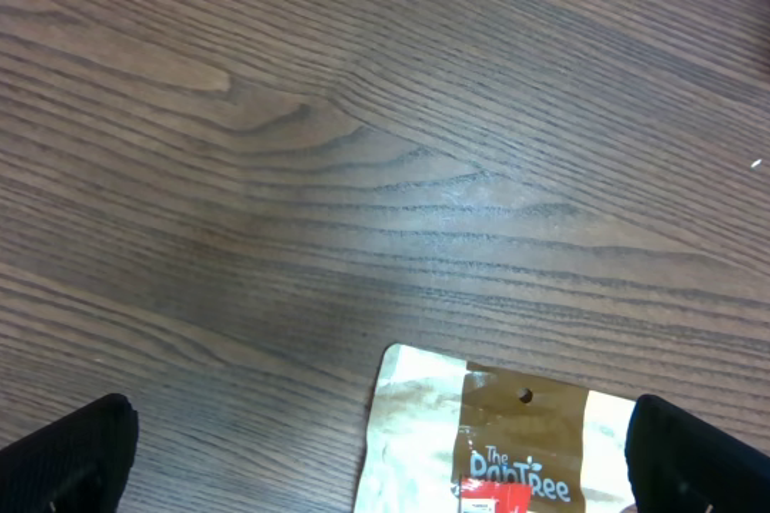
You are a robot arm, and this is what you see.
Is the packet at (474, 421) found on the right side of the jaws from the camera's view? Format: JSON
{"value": true}

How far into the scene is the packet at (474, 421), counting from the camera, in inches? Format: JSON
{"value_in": 9.7}

